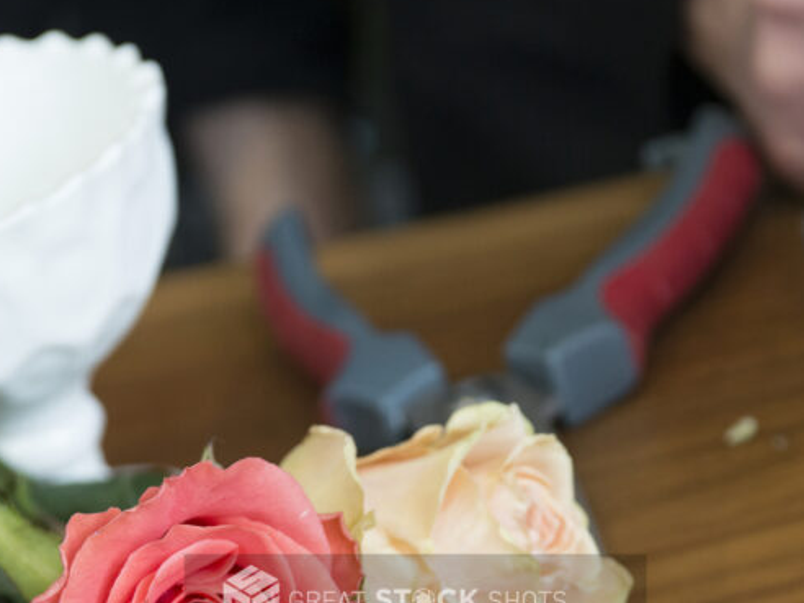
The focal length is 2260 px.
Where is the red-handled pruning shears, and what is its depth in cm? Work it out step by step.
Location: (544, 339)
Opposite edges: (319, 378), (760, 188)
Size in pixels = √((760 − 319)² + (378 − 188)²) = 480 px
Actual size ≈ 14.3 cm
Depth = focal length × actual size ÷ size in pixels = 2260 × 14.3 ÷ 480 = 67.3 cm
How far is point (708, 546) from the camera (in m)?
0.601
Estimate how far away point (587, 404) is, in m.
0.660
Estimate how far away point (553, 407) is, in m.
0.652
